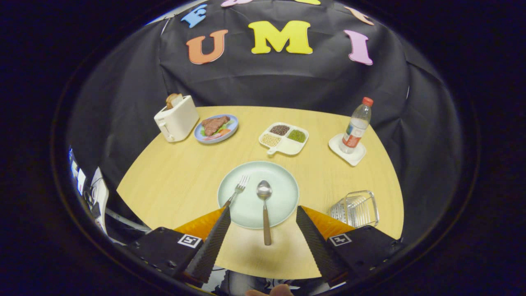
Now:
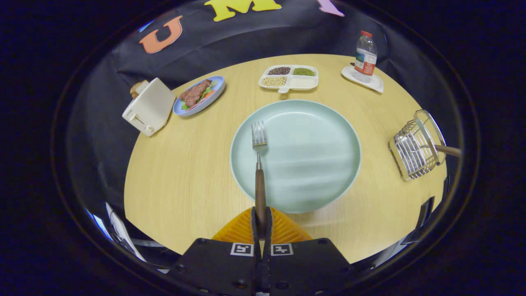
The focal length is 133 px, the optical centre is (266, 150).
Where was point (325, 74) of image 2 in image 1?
[314, 140]
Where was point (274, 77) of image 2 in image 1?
[272, 135]
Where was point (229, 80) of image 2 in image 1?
[242, 123]
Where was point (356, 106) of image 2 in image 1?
[320, 175]
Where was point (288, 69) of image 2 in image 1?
[287, 129]
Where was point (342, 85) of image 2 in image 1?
[322, 154]
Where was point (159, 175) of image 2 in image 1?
[166, 176]
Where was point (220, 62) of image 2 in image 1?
[245, 98]
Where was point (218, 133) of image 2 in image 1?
[217, 166]
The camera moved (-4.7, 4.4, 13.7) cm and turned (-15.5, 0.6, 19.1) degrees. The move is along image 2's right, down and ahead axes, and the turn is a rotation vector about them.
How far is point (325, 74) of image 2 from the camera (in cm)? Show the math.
In image 1: (314, 140)
Lens distortion: too large to triangulate
Depth by eye ≈ 32.0 cm
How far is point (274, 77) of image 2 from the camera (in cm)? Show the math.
In image 1: (272, 135)
Lens distortion: too large to triangulate
Depth by eye ≈ 32.7 cm
